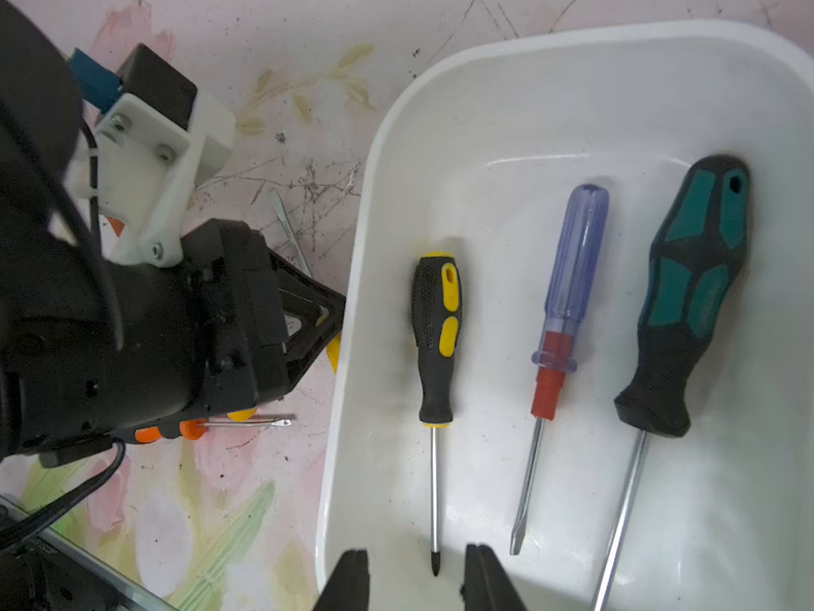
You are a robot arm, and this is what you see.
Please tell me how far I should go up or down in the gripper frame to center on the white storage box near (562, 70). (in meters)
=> Move 0.100 m up.
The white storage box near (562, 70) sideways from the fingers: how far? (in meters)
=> Approximately 0.059 m to the right.
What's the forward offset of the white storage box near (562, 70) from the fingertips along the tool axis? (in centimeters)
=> Still 13.3 cm.
